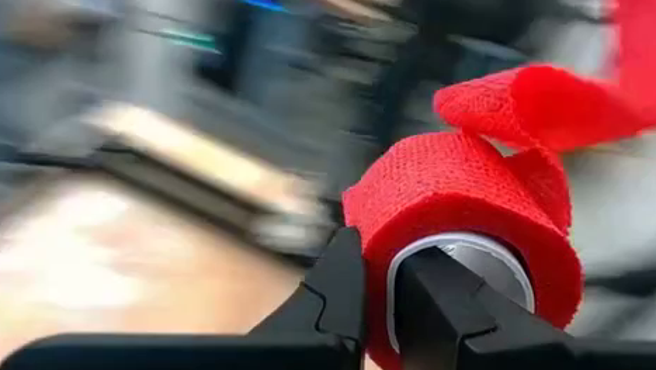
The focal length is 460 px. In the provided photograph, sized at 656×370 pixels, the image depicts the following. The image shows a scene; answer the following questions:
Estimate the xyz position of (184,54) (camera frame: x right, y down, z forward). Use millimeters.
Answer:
(-756, -690, 2373)

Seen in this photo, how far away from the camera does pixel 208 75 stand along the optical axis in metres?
2.349

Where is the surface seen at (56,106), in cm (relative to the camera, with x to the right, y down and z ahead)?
(-111.1, -32.3, 184.4)

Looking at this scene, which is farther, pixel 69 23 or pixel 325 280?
pixel 69 23

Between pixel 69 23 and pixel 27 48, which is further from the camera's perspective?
pixel 69 23

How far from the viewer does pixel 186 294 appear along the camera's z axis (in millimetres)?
539

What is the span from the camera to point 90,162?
622mm

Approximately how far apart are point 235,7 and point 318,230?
1765mm

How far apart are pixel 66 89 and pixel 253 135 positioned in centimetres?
83.3

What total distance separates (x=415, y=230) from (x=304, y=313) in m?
0.033

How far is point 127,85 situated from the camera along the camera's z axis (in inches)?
84.47

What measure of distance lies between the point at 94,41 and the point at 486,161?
1.780 metres

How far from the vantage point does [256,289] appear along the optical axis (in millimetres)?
584

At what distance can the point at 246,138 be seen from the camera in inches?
86.13

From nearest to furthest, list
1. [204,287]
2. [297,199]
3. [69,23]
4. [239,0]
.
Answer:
[204,287]
[297,199]
[69,23]
[239,0]

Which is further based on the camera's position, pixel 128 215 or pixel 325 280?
pixel 128 215

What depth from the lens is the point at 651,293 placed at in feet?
1.763

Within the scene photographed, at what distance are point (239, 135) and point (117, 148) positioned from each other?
1533 millimetres

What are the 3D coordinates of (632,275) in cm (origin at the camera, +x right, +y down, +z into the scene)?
(36.2, 10.7, 53.8)

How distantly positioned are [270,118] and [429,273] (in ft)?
7.786

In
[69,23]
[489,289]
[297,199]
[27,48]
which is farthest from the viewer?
[69,23]

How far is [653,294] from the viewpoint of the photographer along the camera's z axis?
21.11 inches

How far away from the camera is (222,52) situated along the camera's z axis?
2.249 metres
